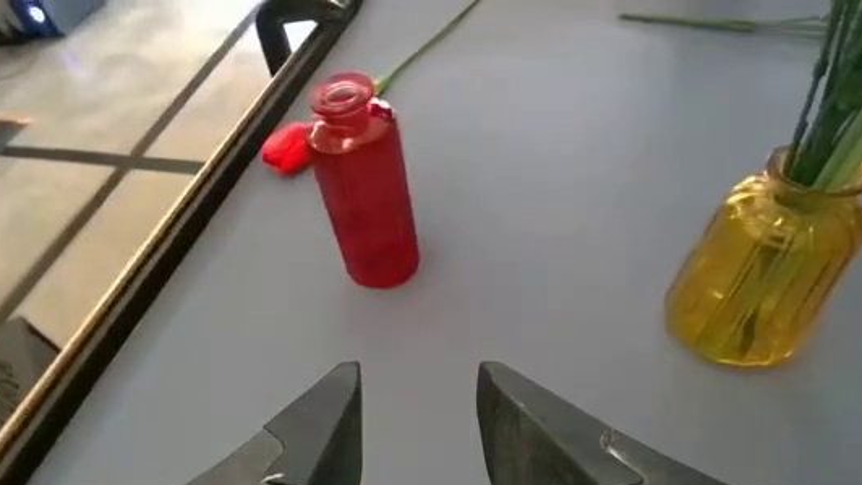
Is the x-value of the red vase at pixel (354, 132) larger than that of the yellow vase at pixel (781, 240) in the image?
no
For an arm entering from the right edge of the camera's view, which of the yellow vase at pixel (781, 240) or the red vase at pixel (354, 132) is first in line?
the yellow vase
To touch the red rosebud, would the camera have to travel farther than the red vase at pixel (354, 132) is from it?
yes
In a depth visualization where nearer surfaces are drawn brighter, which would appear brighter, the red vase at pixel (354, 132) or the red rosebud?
the red vase
